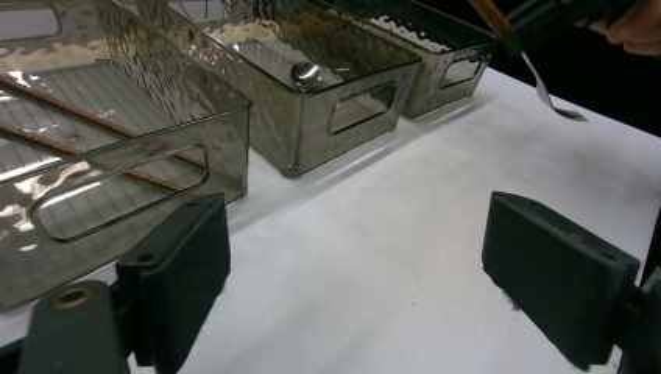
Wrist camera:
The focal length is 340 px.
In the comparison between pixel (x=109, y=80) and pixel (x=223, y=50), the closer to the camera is pixel (x=223, y=50).
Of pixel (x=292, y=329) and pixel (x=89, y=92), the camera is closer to pixel (x=292, y=329).
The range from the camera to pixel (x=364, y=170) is 29.8 centimeters.
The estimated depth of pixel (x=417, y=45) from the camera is 33.5 centimeters.
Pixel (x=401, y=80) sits 30.0 centimeters from the camera.
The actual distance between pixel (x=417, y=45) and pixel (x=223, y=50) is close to 18.7 centimeters.
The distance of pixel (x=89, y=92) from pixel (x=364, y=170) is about 26.3 centimeters.
